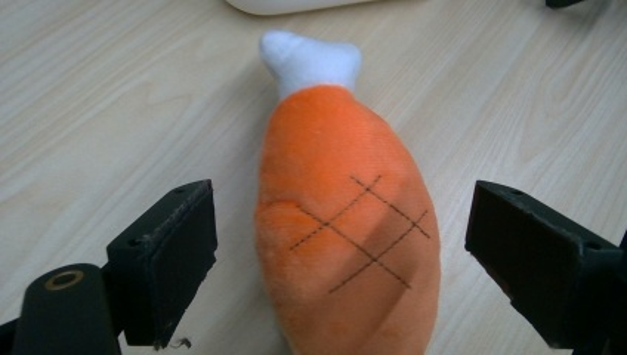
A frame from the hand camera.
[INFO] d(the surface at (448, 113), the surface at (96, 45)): 205 mm.
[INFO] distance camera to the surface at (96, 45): 178 mm.
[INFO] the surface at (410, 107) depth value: 190 mm.
